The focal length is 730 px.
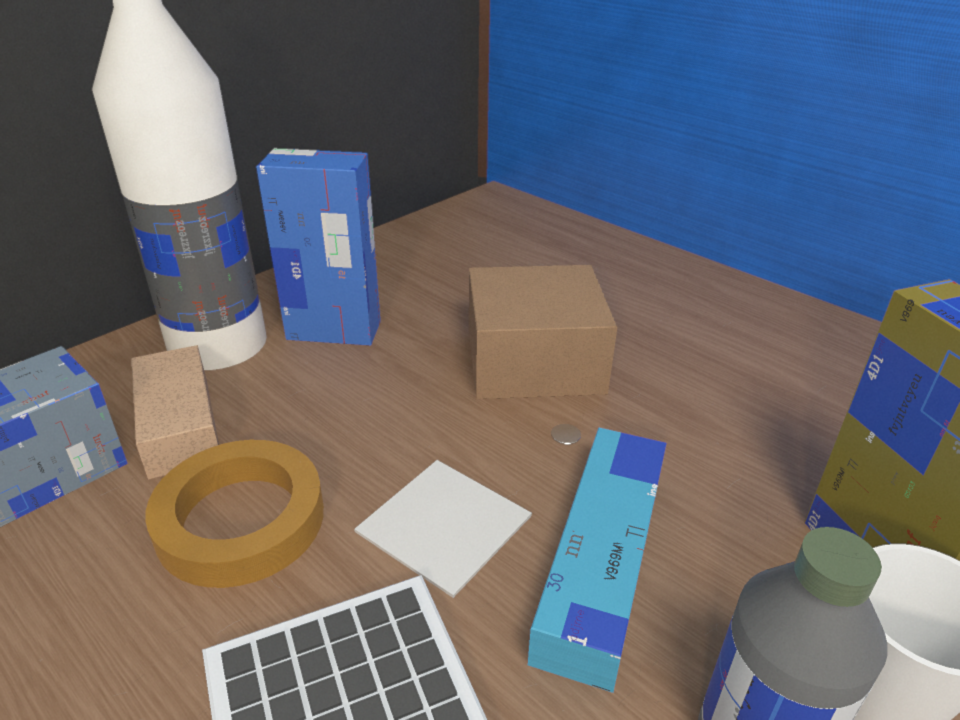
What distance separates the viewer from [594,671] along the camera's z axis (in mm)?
399

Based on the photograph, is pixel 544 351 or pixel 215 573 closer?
pixel 215 573

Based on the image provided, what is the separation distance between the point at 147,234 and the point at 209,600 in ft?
0.955

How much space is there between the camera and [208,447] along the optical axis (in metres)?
0.539

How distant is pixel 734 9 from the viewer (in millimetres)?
697

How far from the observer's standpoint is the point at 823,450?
569 millimetres

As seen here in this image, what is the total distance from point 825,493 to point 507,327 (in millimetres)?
254

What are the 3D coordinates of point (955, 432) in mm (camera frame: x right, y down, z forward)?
(247, 38, 380)

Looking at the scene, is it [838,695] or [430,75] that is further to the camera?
[430,75]

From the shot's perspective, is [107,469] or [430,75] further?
[430,75]

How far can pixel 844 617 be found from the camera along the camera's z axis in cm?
29.6

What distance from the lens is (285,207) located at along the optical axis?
0.607 m

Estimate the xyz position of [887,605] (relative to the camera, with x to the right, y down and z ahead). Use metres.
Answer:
(0.219, 0.132, 0.395)

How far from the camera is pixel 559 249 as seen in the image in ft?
2.770

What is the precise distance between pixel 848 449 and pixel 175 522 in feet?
1.400

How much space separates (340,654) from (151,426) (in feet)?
0.765

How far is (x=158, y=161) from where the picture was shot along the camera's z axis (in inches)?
21.14
